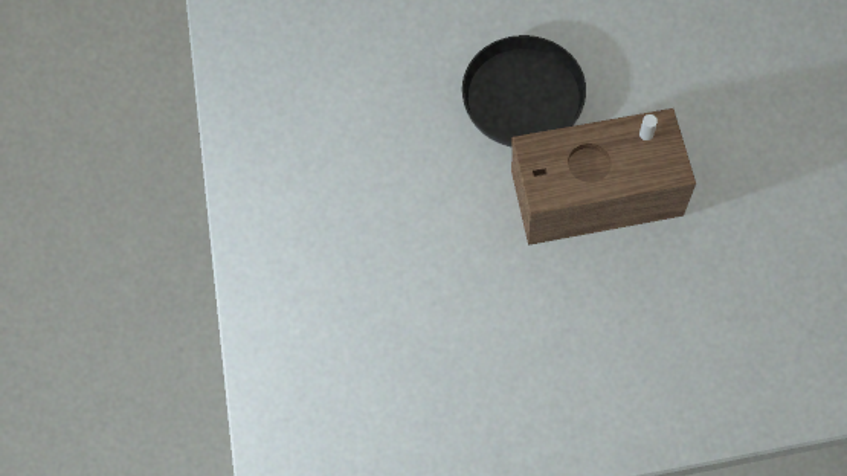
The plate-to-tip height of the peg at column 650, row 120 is 2.0 cm.
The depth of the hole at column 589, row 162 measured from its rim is 0.8 cm.
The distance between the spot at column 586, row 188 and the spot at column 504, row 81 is 13.7 cm.
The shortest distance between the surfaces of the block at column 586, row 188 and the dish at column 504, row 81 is 1.2 cm.
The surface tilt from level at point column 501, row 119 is 0 degrees.
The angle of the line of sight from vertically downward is 22 degrees.
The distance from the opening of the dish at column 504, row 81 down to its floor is 1.3 cm.
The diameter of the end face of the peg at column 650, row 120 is 1.0 cm.
